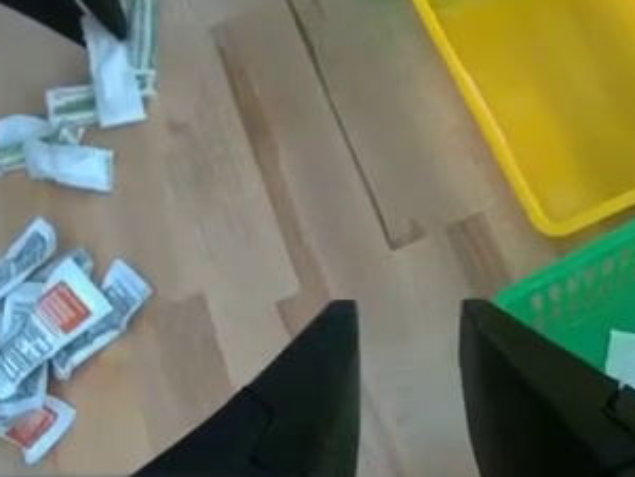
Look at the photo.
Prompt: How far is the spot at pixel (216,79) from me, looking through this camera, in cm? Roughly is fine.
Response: 36 centimetres.

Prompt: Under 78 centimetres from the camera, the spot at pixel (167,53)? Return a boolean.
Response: true

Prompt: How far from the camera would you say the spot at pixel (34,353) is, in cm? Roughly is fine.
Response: The camera is 32 centimetres from the spot at pixel (34,353).

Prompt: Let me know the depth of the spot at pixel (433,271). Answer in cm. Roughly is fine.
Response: It's about 30 centimetres away.

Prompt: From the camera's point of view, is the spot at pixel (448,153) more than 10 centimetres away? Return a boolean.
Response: true

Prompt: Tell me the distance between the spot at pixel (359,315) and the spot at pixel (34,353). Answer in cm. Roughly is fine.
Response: Close to 15 centimetres.

